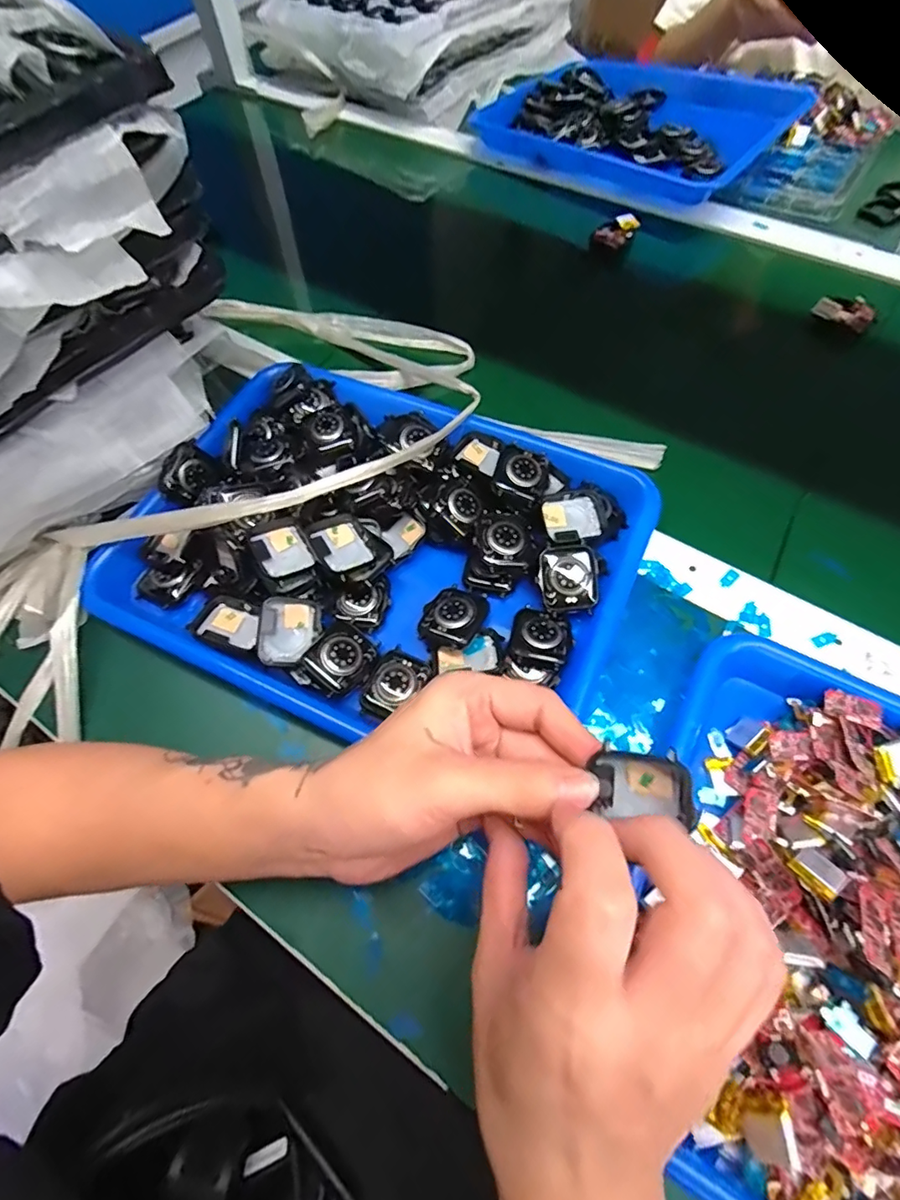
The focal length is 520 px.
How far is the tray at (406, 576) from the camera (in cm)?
35.4
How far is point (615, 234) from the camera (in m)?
0.544
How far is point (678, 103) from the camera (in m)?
0.605
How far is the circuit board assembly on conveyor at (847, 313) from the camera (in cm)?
48.3
